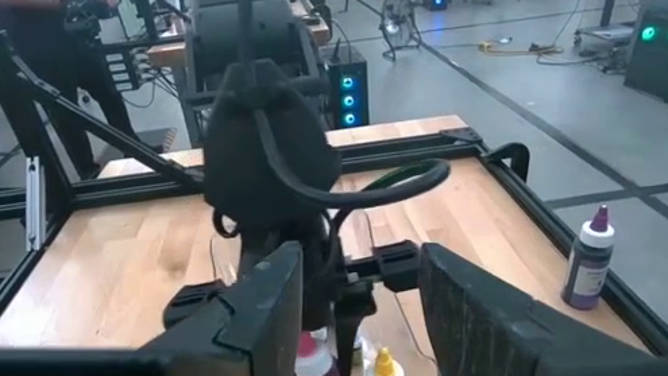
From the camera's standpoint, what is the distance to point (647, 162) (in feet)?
8.031

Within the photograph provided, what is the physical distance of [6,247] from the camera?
219.9 centimetres

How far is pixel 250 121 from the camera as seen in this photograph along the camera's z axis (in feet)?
0.671

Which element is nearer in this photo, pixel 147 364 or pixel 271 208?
pixel 147 364

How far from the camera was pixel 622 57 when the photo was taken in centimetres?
384.9

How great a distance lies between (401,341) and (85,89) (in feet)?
6.480

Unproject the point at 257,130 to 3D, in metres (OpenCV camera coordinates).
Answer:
(-0.036, -0.027, 0.205)

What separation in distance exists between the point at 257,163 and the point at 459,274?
5.41 inches

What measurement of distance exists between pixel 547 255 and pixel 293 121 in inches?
18.28

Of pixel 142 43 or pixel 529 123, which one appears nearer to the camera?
pixel 142 43

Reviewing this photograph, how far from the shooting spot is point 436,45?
15.844ft

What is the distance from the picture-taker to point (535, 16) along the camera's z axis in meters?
5.149

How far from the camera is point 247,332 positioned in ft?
0.204

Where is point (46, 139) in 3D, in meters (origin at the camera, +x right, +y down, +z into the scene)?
(-0.462, -0.078, 0.680)

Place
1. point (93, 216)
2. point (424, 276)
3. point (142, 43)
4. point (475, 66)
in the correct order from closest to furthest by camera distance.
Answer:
point (424, 276) → point (93, 216) → point (142, 43) → point (475, 66)

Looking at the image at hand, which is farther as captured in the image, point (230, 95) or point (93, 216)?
point (93, 216)

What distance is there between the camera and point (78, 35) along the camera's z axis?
175.7 cm

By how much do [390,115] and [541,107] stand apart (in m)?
1.094

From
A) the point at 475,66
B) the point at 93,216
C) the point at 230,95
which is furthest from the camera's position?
the point at 475,66

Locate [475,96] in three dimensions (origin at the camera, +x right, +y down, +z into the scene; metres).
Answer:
(1.114, -0.722, 3.507)

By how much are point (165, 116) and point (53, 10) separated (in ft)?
5.066

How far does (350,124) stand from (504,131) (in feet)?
3.306

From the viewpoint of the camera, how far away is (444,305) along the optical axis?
92mm
